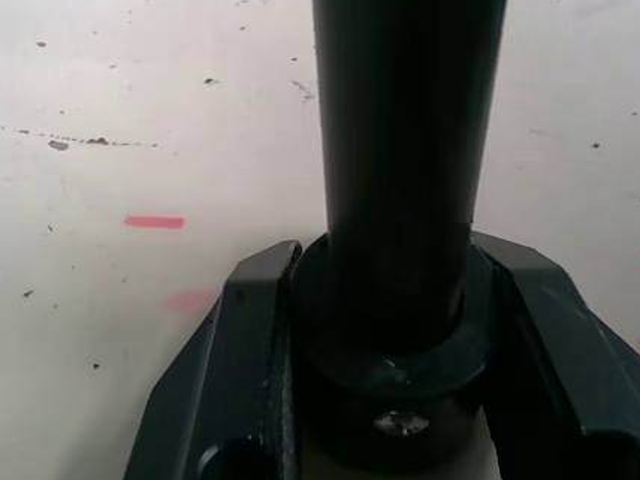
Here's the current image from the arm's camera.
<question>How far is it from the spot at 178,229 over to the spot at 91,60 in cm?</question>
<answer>5.6</answer>
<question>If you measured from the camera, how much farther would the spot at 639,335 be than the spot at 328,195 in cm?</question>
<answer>3.9</answer>
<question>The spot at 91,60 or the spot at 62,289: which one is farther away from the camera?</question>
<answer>spot at 91,60</answer>
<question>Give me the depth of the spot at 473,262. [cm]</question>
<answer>7.9</answer>
